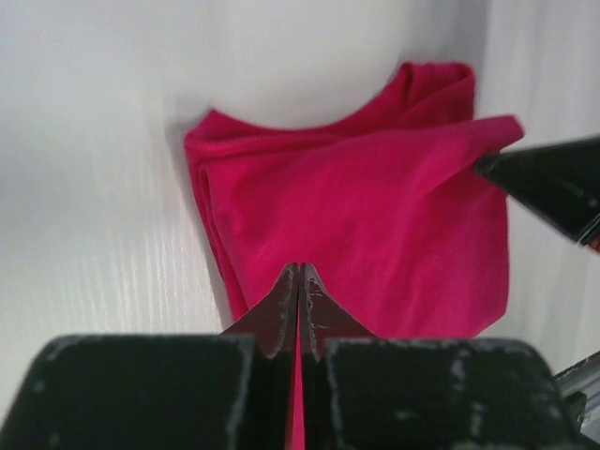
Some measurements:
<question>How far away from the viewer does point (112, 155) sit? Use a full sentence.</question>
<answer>The distance from the camera to point (112, 155) is 18.2 centimeters.</answer>
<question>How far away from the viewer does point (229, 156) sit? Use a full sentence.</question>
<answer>The distance from the camera to point (229, 156) is 20.3 centimeters.</answer>
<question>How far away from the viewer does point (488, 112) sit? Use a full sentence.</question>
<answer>The distance from the camera to point (488, 112) is 31.1 centimeters.</answer>
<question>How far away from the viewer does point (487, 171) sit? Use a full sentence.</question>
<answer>The distance from the camera to point (487, 171) is 24.0 centimeters.</answer>
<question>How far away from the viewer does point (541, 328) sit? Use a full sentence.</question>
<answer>The distance from the camera to point (541, 328) is 43.6 centimeters.</answer>
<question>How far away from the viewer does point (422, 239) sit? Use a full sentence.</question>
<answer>The distance from the camera to point (422, 239) is 26.8 centimeters.</answer>
